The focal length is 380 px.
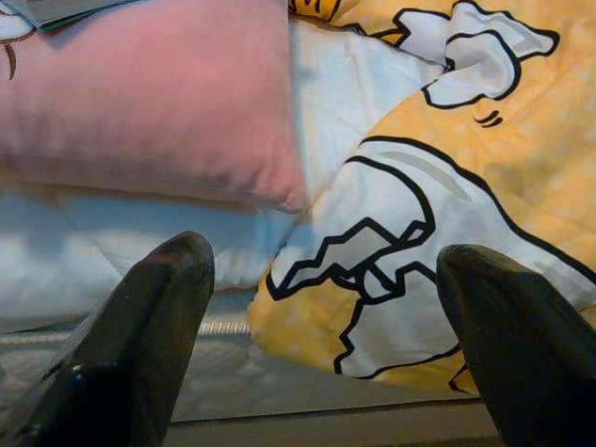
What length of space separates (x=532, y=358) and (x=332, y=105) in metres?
0.311

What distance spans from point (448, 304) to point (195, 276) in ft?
0.212

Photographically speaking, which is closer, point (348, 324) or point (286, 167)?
point (286, 167)

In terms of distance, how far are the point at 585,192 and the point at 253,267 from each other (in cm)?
25.5

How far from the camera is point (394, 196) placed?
0.910 ft

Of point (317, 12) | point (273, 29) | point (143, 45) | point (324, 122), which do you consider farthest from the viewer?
point (317, 12)

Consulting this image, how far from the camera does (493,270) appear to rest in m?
0.078

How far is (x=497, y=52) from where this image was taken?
0.353m

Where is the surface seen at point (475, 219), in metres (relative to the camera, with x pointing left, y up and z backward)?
(-0.128, 0.003, -0.273)

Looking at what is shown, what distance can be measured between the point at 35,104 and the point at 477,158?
0.288 m

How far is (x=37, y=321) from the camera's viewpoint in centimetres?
29.3

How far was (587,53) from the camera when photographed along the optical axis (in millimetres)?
319

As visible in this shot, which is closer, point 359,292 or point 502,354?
point 502,354

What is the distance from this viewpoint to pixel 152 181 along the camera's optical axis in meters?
0.236

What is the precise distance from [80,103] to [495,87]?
0.331 meters

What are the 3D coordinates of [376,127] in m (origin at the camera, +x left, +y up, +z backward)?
(-0.064, 0.080, -0.314)

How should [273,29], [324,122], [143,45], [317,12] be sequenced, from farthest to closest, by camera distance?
[317,12]
[324,122]
[273,29]
[143,45]

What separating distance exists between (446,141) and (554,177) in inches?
3.26

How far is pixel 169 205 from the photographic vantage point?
284 millimetres

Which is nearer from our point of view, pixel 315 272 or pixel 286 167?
pixel 286 167

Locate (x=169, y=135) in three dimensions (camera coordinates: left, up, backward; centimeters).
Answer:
(7.3, 4.9, -21.3)

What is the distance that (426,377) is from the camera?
339mm

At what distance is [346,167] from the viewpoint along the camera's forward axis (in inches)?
11.46
